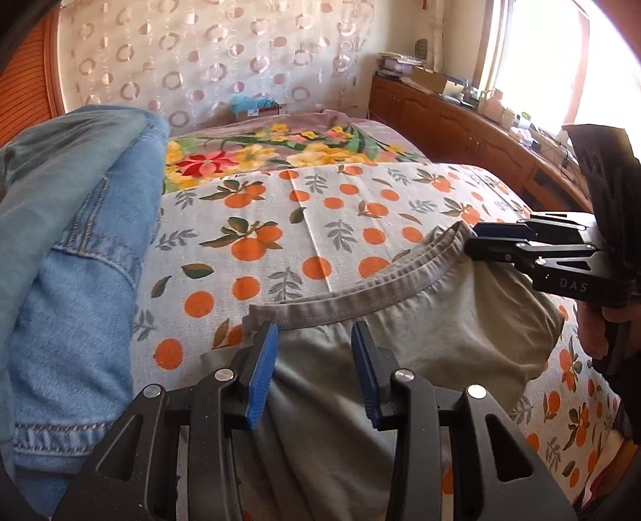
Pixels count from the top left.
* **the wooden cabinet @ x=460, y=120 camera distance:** 109 cm.
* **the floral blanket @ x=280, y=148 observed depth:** 85 cm.
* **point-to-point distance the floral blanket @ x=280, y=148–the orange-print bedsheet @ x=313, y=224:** 78 cm.
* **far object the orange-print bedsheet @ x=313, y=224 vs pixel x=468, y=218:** Pixel x=468, y=218.
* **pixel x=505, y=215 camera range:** 26 cm.
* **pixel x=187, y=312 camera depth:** 14 cm.
